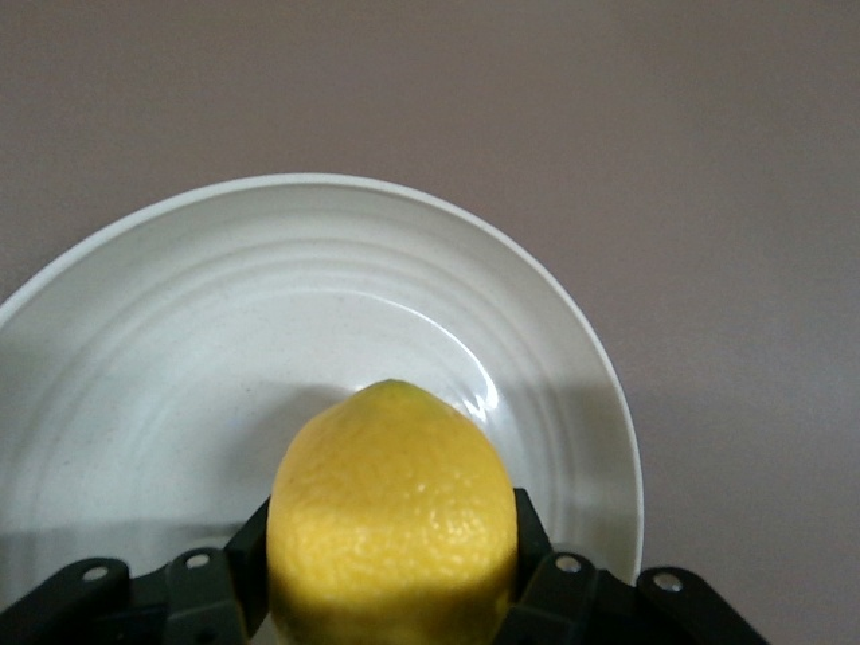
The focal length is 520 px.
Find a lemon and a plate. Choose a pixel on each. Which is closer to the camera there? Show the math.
Lemon: pixel (393, 531), depth ≈ 10.7 cm
Plate: pixel (168, 355), depth ≈ 14.2 cm
Compare the depths: 10.7 < 14.2
Answer: lemon
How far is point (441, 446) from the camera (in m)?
0.122
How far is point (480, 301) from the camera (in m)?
0.173
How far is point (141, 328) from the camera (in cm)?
13.7
